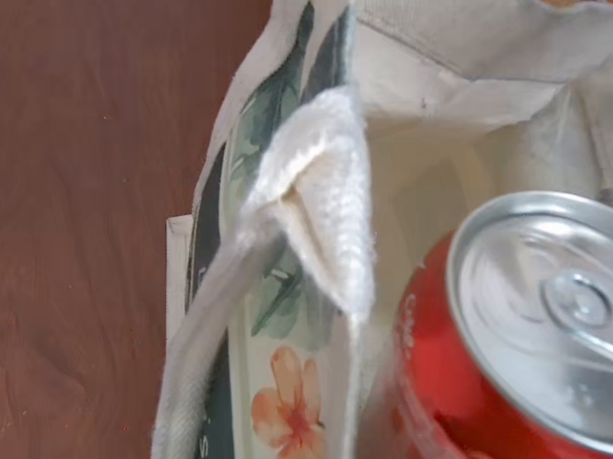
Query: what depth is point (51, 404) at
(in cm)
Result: Roughly 27.7 centimeters.
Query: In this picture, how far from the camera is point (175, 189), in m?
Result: Close to 0.336 meters.
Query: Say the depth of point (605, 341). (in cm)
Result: 9.5 centimeters, roughly.
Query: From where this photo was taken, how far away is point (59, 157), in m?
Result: Roughly 0.319 meters from the viewpoint.
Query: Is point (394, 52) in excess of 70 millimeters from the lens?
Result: yes
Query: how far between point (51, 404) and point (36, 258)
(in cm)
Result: Roughly 8.0 centimeters in a straight line.
